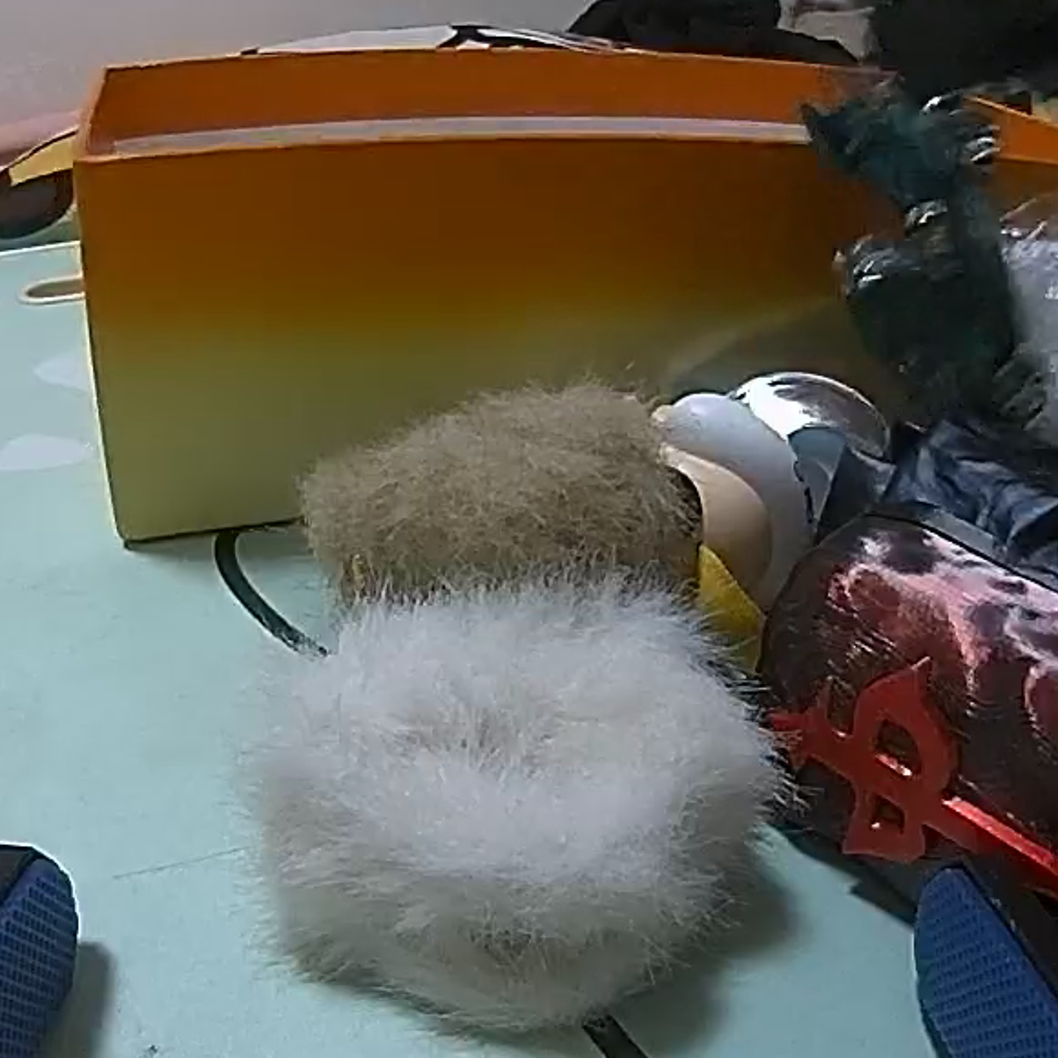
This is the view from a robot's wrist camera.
Q: Point to a brown fur ball.
A: (497, 495)
Q: Where in the image do you see the orange box, and how far from the camera (in inches)?
A: (497, 287), 6.9 inches
Q: Can the camera see the dark red pouch right now? Yes or no?
A: yes
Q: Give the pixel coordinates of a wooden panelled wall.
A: not in this picture
